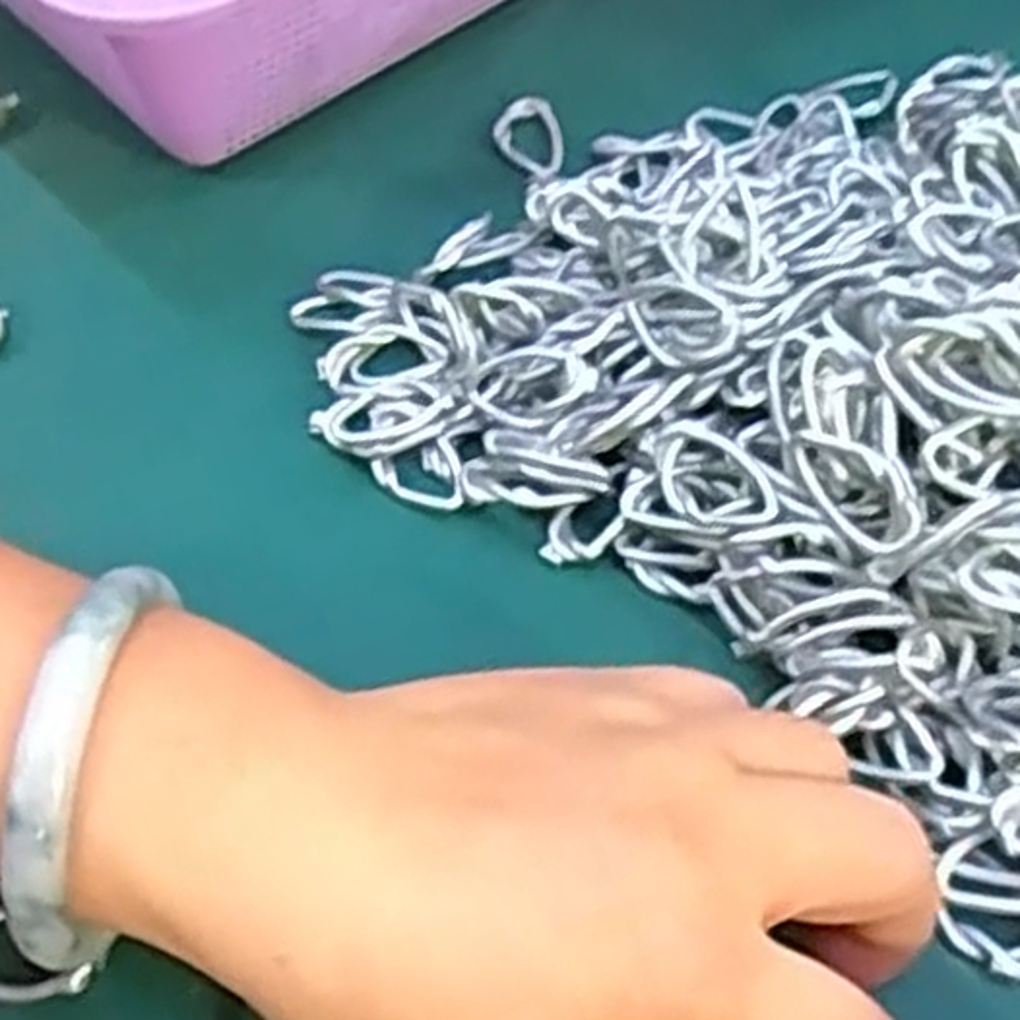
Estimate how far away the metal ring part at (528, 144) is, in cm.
41.9
